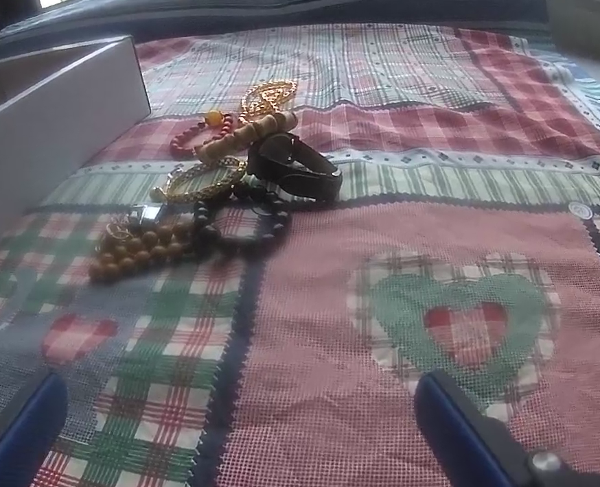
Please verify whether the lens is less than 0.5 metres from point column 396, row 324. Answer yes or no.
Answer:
yes
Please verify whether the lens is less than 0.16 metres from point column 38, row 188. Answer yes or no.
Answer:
no
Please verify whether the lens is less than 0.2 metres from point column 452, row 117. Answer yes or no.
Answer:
no
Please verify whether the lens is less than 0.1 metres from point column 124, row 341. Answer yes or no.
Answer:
no
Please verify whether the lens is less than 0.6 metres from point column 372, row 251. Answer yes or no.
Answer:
yes
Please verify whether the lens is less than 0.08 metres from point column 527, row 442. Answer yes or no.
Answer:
no
